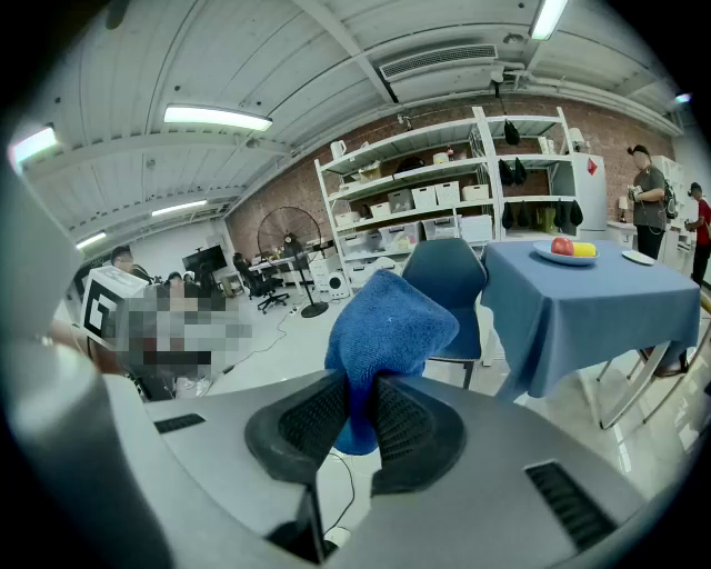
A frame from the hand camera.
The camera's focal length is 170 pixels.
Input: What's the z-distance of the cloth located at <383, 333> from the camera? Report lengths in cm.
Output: 10.6 centimeters or so.
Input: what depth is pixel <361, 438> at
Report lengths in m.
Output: About 0.099 meters from the camera.
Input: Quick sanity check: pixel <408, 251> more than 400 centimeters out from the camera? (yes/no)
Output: No.
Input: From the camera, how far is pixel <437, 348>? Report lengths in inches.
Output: Maybe 4.4 inches.
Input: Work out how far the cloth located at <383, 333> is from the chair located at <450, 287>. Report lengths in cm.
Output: Close to 89.4 centimeters.
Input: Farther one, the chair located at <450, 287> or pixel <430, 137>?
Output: Pixel <430, 137>, it's more distant.
